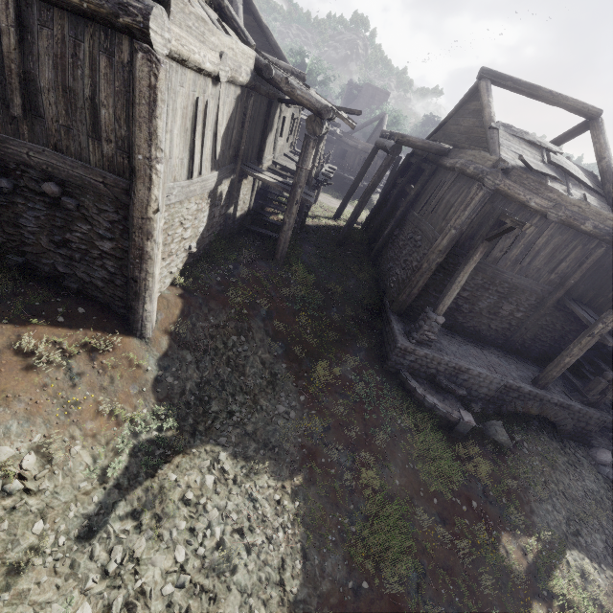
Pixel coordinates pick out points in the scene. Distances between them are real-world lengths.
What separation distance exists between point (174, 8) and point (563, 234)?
41.0 ft

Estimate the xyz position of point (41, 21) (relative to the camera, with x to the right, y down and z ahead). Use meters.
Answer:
(-3.90, -4.20, 4.52)

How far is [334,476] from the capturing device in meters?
7.38

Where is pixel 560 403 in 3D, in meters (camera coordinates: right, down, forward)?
(8.83, 3.38, 10.65)

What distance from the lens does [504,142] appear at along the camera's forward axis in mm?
10250

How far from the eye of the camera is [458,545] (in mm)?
7266

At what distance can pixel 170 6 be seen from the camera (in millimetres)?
4719

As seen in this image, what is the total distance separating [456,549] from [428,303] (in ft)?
25.2

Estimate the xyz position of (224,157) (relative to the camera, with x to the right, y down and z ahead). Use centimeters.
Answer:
(-233, -424, 873)

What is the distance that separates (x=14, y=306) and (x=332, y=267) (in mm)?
10971

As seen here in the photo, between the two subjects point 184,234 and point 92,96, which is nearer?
point 92,96

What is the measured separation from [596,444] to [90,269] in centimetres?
1719

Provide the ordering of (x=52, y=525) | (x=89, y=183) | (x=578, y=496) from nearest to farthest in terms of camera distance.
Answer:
(x=52, y=525), (x=89, y=183), (x=578, y=496)

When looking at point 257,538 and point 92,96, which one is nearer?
point 92,96

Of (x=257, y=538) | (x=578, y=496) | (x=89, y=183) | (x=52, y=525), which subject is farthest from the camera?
(x=578, y=496)

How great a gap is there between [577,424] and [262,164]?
50.8 ft

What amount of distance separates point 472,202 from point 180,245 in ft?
29.7

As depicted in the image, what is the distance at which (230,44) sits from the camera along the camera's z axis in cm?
692

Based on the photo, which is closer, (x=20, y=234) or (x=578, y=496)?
(x=20, y=234)

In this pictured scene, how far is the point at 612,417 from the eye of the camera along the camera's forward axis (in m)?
10.9

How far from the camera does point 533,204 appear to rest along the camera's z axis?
9.97 metres

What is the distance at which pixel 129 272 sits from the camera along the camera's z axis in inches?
238

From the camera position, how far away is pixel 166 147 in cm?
525
